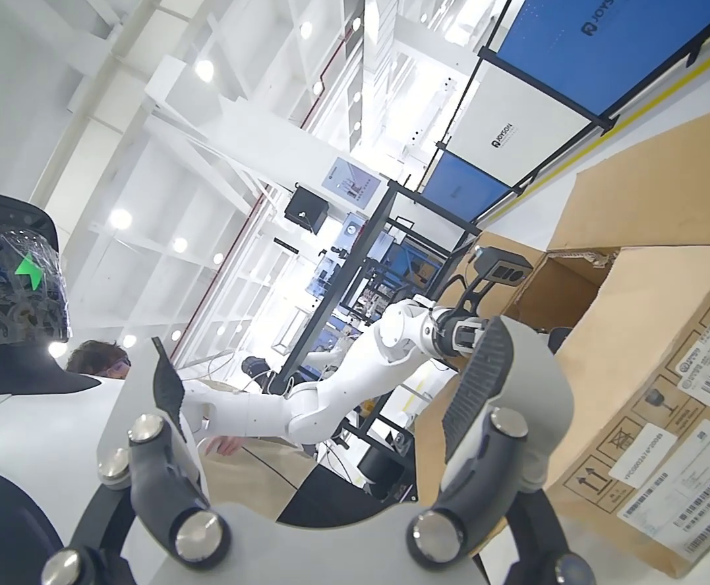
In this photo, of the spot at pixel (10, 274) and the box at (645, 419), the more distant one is the spot at pixel (10, 274).
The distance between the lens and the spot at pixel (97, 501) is 6.8 cm.
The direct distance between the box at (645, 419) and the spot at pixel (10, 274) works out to 64.1 cm.
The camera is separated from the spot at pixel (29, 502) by 24.7 cm.
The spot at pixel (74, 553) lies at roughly 5.6 cm from the camera.
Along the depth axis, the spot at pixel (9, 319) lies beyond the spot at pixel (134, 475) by 26.6 cm.
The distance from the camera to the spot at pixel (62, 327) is 38.6 cm.
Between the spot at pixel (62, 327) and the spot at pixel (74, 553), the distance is 46.7 cm.
